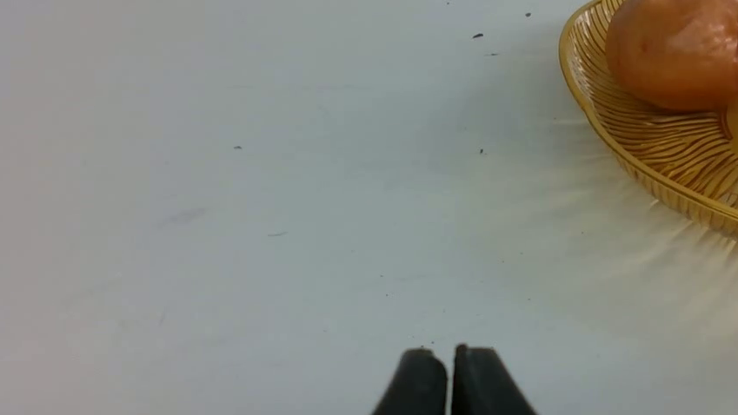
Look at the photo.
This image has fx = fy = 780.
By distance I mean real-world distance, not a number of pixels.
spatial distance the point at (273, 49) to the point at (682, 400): 28.4 cm
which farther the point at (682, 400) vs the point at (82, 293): the point at (82, 293)
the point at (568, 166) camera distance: 34.1 cm
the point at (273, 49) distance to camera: 43.5 cm
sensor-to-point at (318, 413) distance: 26.2 cm
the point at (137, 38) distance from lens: 45.4 cm
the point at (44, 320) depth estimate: 30.4 cm
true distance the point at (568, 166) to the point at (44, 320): 22.0 cm
